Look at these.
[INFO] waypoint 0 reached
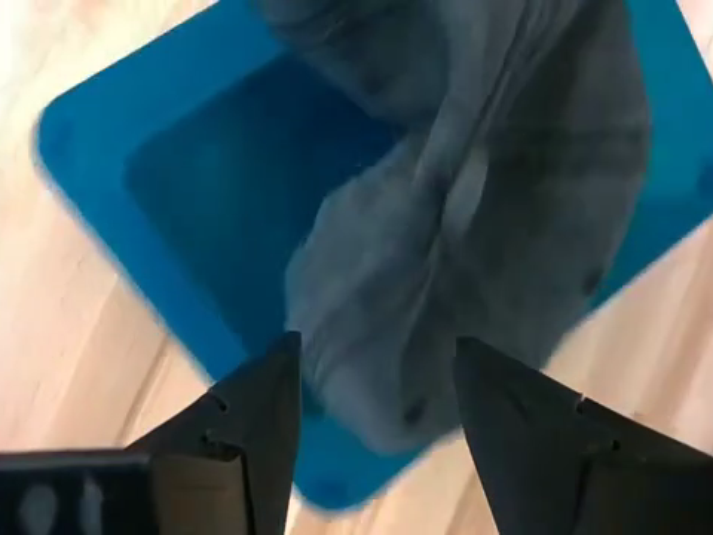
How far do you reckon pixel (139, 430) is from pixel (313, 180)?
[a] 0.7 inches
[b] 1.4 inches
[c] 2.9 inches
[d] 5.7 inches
d
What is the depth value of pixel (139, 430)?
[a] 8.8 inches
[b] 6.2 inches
a
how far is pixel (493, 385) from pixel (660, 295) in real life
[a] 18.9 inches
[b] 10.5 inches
b
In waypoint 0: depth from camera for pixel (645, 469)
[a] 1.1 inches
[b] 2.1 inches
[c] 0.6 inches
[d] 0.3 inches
b
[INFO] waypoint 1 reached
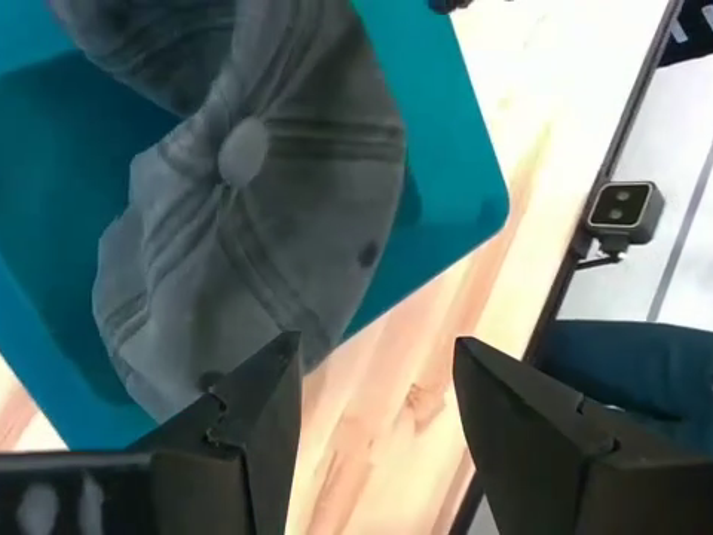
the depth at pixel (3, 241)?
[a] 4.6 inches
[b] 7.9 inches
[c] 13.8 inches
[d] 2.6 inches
b
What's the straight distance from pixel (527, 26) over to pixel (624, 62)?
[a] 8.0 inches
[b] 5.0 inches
b
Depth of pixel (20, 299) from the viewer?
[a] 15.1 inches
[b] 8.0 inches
b
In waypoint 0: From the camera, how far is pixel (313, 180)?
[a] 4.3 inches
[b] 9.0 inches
b
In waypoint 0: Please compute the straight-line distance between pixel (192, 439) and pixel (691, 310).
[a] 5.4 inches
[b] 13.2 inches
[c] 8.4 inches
b
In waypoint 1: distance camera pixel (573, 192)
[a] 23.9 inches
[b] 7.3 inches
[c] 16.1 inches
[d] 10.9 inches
c
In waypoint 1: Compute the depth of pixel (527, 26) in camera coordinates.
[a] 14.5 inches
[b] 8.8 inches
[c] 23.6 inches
a
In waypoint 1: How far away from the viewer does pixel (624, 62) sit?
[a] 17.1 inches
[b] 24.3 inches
a
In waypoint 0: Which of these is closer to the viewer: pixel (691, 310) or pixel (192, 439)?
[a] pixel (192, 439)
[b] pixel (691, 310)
a
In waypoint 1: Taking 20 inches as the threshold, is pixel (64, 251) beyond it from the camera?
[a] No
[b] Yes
a
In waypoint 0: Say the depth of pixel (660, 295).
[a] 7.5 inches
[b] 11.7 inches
b
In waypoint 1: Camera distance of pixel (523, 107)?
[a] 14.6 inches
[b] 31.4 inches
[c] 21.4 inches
a
